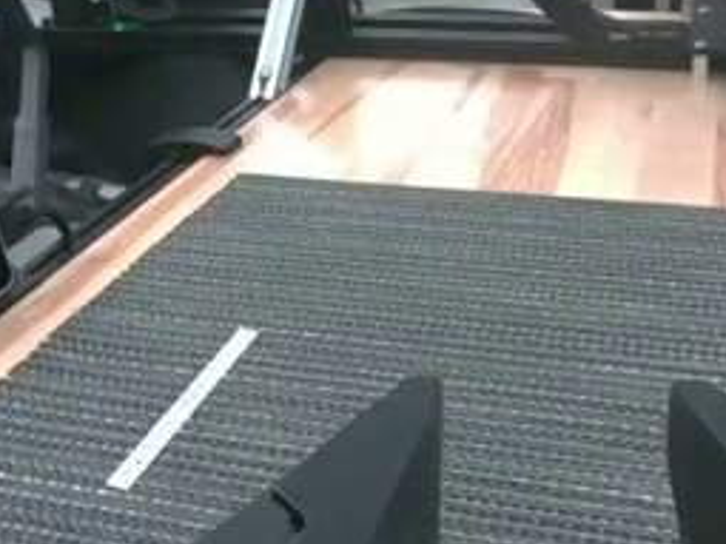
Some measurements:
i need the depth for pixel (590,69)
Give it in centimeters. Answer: 72.5 centimeters
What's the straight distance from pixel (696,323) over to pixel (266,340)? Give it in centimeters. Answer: 19.0 centimeters
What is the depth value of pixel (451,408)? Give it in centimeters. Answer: 36.3 centimeters
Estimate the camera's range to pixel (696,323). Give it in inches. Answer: 15.6 inches
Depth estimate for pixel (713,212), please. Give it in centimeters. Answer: 49.0 centimeters
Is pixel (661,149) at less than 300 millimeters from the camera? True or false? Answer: False
